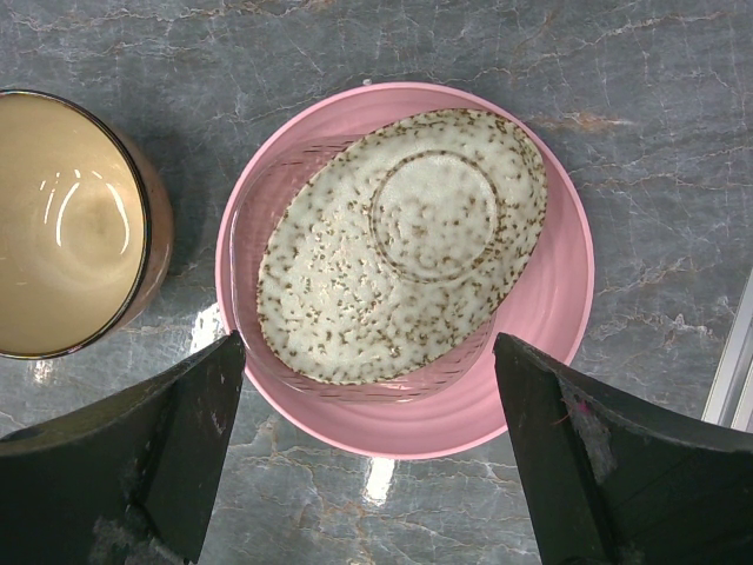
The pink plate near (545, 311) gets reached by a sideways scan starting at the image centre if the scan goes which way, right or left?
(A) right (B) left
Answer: A
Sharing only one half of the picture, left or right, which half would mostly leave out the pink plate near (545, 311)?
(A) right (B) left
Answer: B
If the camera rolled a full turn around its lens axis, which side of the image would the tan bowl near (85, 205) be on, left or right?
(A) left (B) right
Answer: A
